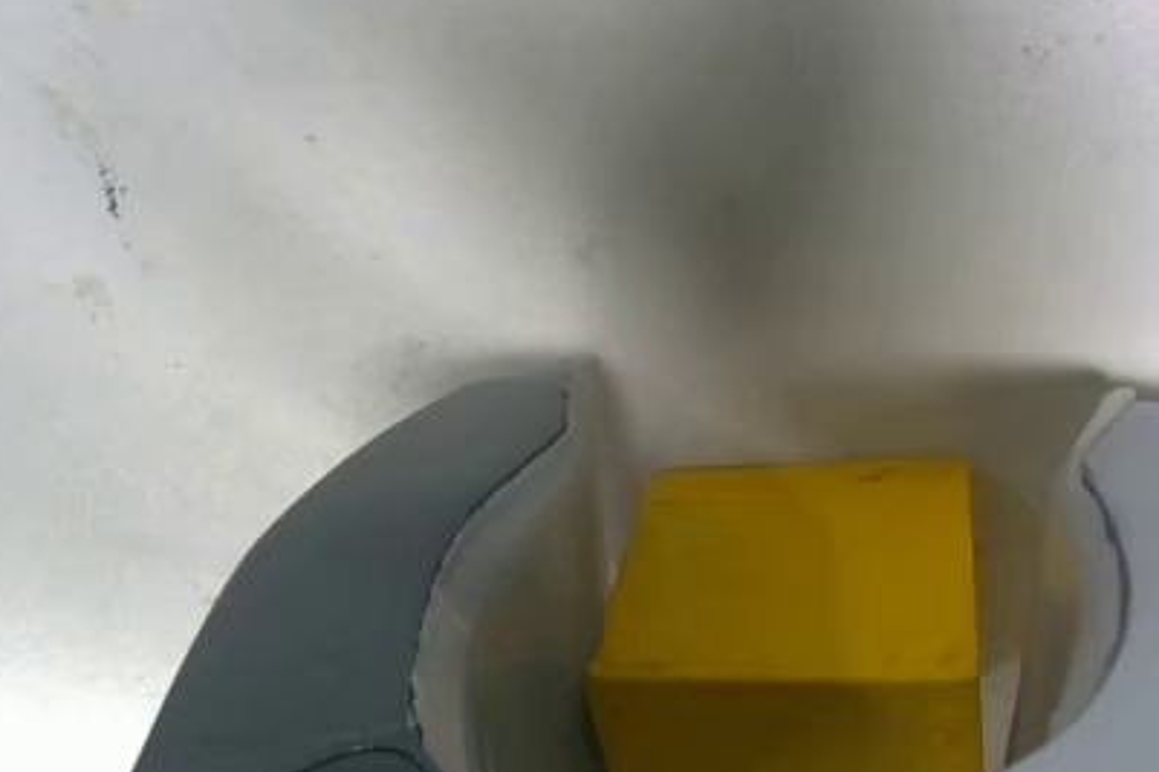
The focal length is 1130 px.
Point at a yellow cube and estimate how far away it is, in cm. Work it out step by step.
Pixel: (804, 611)
Edges: (597, 653), (982, 639)
Span in pixels = sqrt((982 - 597)**2 + (653 - 639)**2) = 385 px
True span ~ 4.0 cm
Depth = focal length * true span / span in pixels = 1130 * 4.0 / 385 = 11.7 cm
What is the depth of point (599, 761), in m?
0.131
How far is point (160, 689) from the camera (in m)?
0.205
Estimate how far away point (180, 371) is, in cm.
16.0
